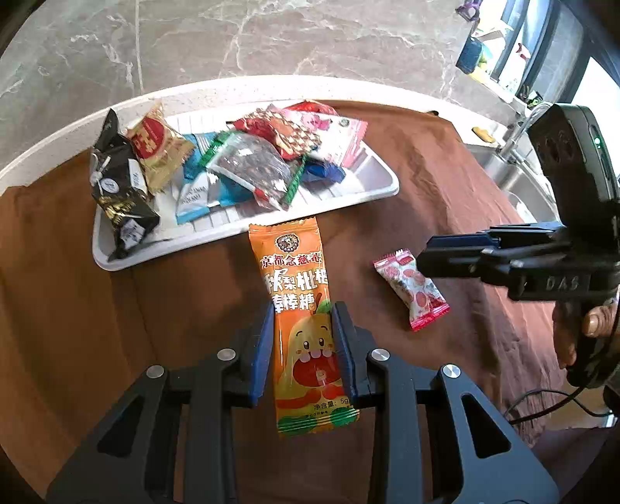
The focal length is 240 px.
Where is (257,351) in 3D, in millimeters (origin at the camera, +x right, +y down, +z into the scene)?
(-17, 35, 80)

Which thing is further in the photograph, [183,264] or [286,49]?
[286,49]

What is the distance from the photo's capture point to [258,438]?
129mm

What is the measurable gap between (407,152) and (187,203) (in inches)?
11.96

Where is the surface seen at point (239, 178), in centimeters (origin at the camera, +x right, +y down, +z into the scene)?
(-5.1, -5.7, 17.7)

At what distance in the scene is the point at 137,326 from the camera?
14.5 cm

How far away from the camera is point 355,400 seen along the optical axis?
6.4 cm

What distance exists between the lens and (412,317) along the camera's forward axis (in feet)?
0.564

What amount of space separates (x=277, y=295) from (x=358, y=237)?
0.123 m

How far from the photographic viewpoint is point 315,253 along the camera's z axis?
0.136 metres

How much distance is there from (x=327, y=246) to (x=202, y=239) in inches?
4.15

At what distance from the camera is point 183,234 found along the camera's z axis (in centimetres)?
18.3

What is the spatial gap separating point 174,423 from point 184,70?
0.345 meters

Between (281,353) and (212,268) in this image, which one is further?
(212,268)

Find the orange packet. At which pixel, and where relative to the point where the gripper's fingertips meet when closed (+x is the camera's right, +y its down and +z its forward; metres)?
(301, 310), offset (-0.002, -0.006, -0.010)

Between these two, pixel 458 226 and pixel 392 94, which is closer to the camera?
pixel 458 226

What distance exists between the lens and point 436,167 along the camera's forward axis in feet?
1.072

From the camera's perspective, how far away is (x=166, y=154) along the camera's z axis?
159 mm
